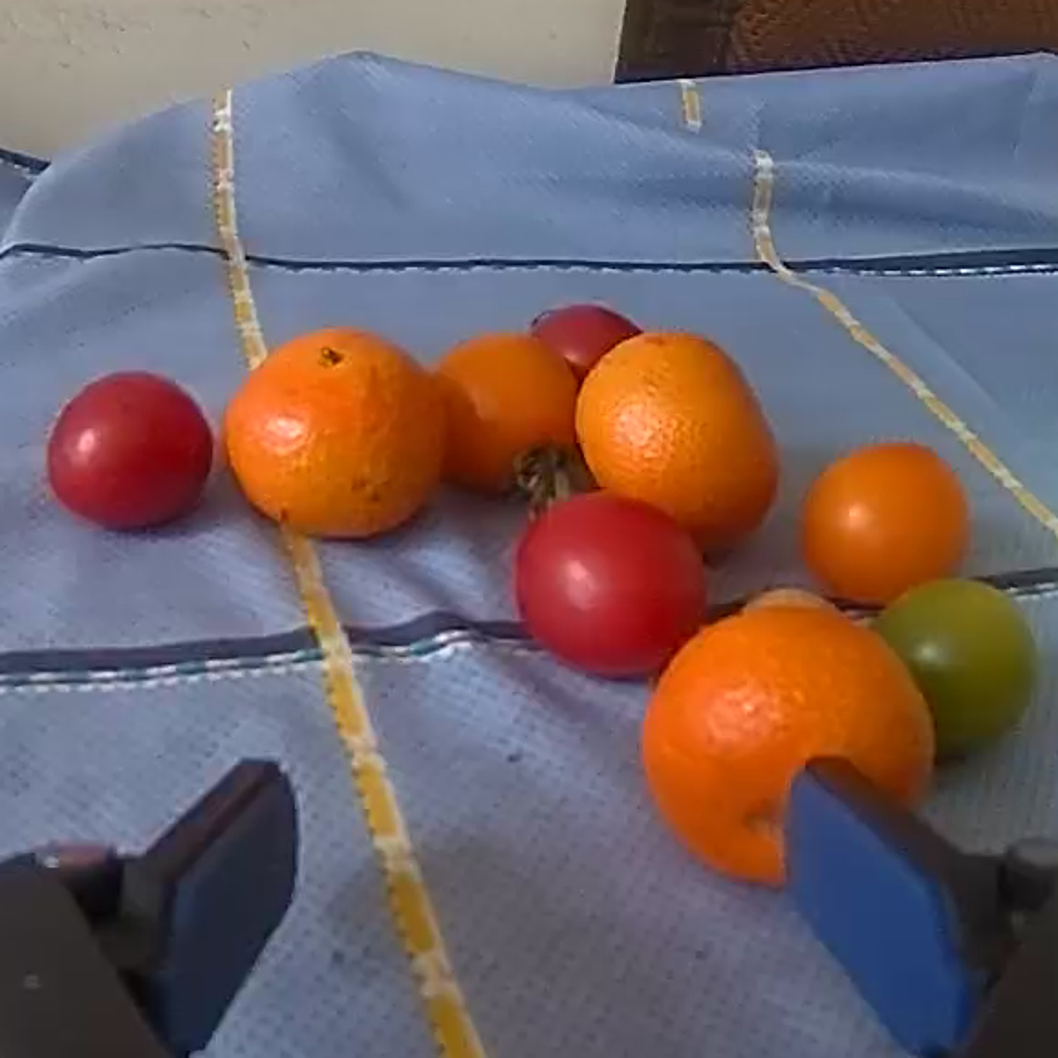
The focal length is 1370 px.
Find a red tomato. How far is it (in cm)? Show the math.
Location: (614, 588)
Edge pixels: (515, 584), (705, 584)
Apparent size = 705 - 515 = 190 px
Real size: about 2.9 cm
Depth = focal length * real size / apparent size = 1370 * 2.9 / 190 = 20.9 cm
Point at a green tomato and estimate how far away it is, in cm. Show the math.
Location: (969, 647)
Edge pixels: (930, 583), (1005, 732)
Apparent size = sqrt((1005 - 930)^2 + (732 - 583)^2) = 167 px
Real size: about 2.5 cm
Depth = focal length * real size / apparent size = 1370 * 2.5 / 167 = 20.5 cm
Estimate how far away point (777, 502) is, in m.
0.265
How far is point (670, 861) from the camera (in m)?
0.180
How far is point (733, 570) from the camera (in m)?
0.243
